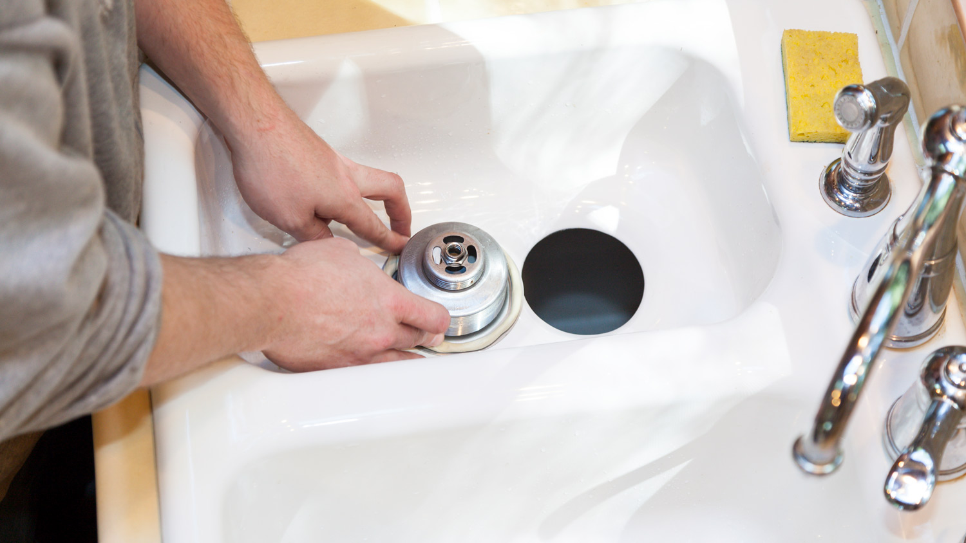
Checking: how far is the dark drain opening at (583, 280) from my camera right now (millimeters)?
766 millimeters
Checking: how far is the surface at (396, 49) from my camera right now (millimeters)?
724 millimeters
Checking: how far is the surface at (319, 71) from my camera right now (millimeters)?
729 millimeters
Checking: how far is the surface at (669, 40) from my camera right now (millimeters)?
724 millimeters
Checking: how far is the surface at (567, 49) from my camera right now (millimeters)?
734 millimeters
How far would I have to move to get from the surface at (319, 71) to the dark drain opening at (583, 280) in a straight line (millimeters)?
264 millimeters
